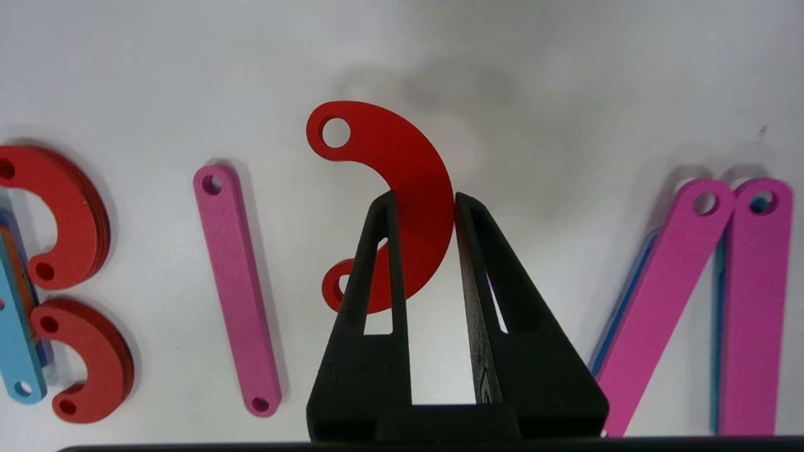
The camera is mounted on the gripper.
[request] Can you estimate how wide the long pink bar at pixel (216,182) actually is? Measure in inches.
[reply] 0.8in, roughly.
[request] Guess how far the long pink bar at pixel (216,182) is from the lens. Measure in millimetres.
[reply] The camera is 182mm from the long pink bar at pixel (216,182).
